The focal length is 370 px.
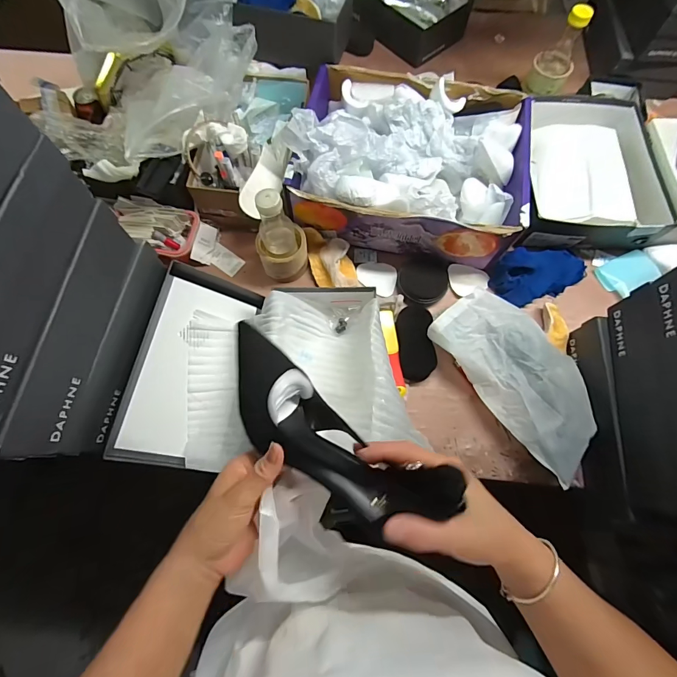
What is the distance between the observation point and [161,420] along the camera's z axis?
56.9 cm

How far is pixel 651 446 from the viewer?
1.582 feet

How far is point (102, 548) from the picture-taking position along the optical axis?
1.443 metres

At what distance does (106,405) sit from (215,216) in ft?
1.314

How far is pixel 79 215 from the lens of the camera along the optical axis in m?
0.407

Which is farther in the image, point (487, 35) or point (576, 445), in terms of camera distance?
point (487, 35)

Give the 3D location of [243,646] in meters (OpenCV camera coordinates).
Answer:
(-0.085, 0.273, 0.342)

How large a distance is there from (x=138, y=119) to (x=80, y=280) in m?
0.341

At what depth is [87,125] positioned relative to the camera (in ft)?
2.174

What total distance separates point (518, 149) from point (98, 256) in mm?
679

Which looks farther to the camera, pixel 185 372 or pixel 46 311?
pixel 185 372

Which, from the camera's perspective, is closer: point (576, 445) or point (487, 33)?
point (576, 445)

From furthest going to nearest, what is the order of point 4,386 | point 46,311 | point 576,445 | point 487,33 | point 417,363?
point 487,33 > point 417,363 > point 576,445 > point 46,311 > point 4,386

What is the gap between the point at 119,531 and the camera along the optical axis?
1.486 m

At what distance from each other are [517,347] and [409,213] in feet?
0.920

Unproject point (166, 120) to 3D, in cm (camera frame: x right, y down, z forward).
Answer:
(-28.5, -36.3, 58.8)

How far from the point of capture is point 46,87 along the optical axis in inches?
26.84

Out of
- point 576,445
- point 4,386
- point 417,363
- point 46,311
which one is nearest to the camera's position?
point 4,386

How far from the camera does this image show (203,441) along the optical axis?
578 mm

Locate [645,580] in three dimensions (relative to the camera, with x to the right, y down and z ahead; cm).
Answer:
(70.9, 55.6, 89.4)

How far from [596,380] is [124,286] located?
723 millimetres

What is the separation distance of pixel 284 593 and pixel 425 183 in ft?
2.054

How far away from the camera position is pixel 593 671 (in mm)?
304
